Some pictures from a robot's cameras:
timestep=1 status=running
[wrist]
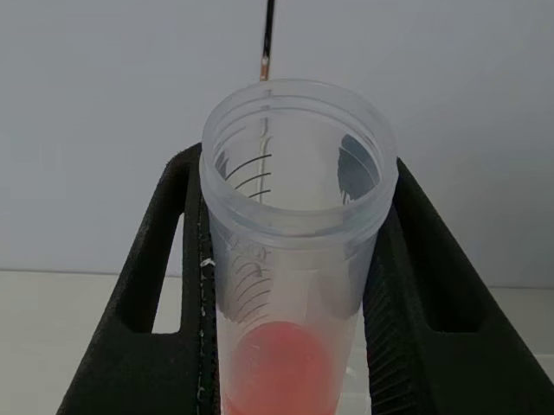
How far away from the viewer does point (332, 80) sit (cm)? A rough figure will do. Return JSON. {"result_cm": 27}
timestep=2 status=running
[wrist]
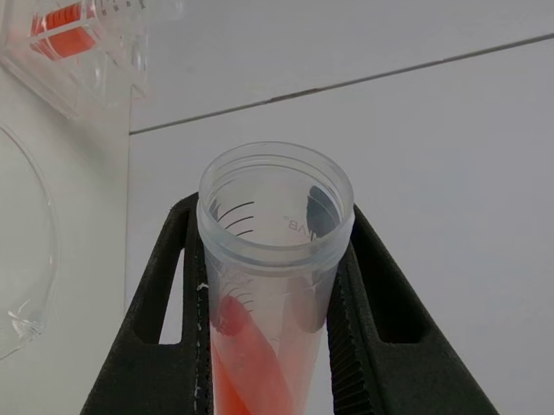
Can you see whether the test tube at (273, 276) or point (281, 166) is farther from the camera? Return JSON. {"result": "point (281, 166)"}
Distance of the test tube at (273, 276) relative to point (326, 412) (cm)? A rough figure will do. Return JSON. {"result_cm": 27}
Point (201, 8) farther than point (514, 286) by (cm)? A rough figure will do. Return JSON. {"result_cm": 16}
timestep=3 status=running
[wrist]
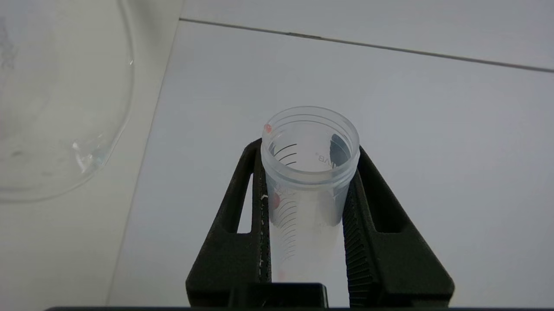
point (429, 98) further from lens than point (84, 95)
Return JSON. {"result": true}
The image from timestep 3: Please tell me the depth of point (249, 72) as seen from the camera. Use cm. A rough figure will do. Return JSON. {"result_cm": 37}
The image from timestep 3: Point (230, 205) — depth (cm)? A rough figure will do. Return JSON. {"result_cm": 13}
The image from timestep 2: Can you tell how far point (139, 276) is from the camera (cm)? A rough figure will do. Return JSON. {"result_cm": 40}
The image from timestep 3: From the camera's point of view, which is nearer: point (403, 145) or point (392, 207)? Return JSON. {"result": "point (392, 207)"}
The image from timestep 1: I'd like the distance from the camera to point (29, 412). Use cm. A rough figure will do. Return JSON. {"result_cm": 29}
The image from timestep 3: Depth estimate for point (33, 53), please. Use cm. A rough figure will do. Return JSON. {"result_cm": 18}
